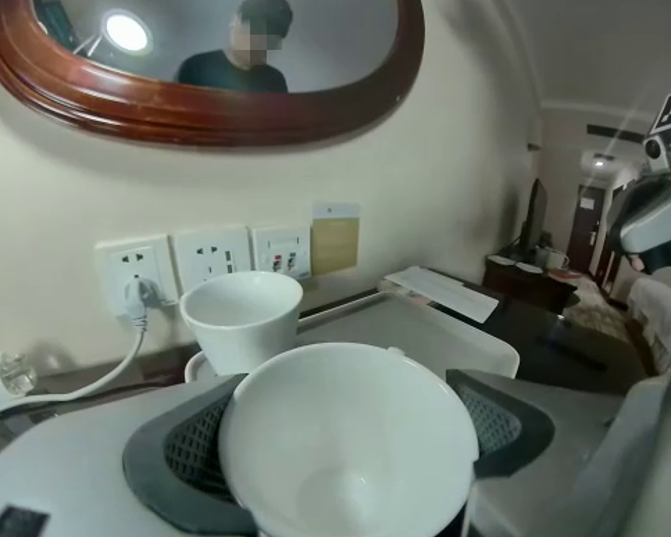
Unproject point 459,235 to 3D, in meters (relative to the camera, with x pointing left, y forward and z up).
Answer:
(-0.440, 0.672, 0.121)

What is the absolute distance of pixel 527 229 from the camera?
960 mm

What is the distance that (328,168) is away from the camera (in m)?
0.313

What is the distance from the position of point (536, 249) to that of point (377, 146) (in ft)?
4.229

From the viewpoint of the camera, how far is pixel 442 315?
0.285 m

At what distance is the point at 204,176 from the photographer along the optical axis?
21.8 centimetres

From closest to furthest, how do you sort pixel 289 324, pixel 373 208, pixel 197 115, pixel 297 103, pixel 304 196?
pixel 289 324, pixel 197 115, pixel 297 103, pixel 304 196, pixel 373 208

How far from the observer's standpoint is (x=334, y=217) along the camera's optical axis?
34.4 centimetres

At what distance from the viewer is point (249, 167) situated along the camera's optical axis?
0.246 meters

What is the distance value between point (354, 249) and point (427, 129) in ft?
1.155

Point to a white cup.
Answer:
[345,453]

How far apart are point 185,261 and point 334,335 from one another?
0.205m

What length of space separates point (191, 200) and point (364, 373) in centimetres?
25.7

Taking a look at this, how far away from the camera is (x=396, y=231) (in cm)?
45.1

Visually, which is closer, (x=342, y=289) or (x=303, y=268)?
(x=303, y=268)

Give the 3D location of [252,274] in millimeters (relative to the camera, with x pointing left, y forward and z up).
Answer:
(72, 176, -5)

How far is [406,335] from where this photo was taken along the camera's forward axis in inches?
10.45

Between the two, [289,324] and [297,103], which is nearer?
[289,324]
